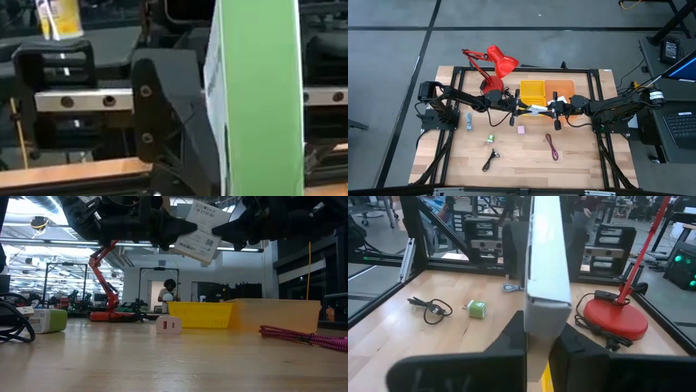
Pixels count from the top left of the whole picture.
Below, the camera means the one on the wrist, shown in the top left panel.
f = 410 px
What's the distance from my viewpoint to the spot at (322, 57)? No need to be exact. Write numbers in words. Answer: twenty-one centimetres
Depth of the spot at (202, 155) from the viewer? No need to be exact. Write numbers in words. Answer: seventeen centimetres
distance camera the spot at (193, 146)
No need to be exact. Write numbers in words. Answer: seventeen centimetres
